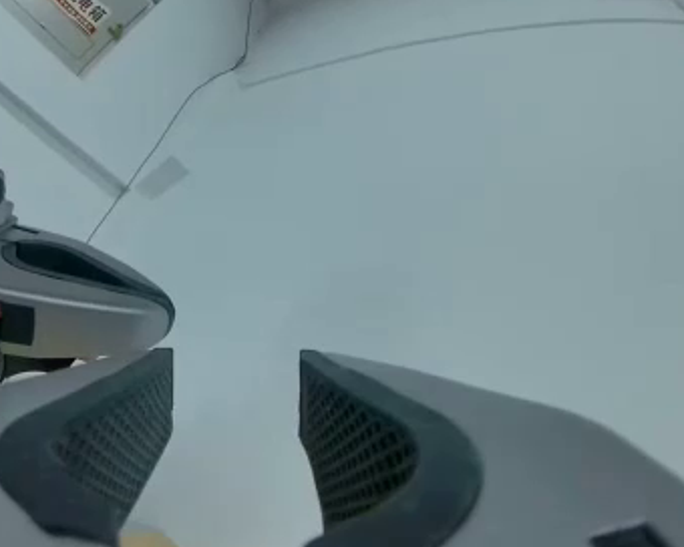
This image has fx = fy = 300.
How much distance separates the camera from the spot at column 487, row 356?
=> 19.7 inches
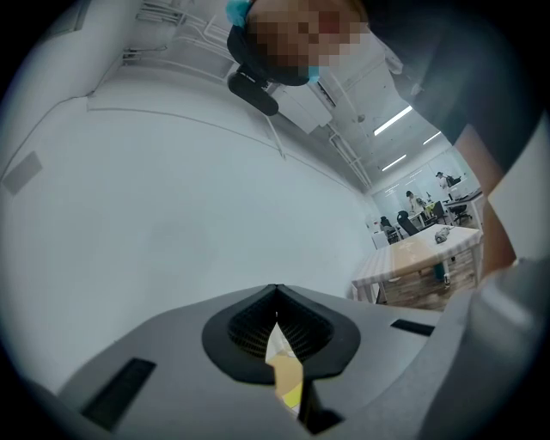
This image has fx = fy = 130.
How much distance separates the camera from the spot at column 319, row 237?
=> 40.5 inches
